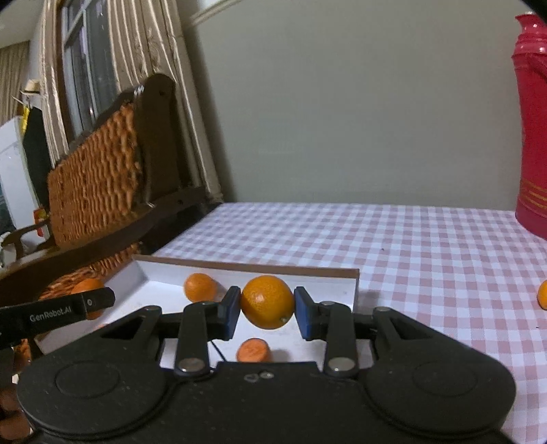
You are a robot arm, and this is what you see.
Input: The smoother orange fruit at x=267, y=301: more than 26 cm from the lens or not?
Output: Nope
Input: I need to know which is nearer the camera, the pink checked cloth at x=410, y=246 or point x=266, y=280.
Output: Point x=266, y=280
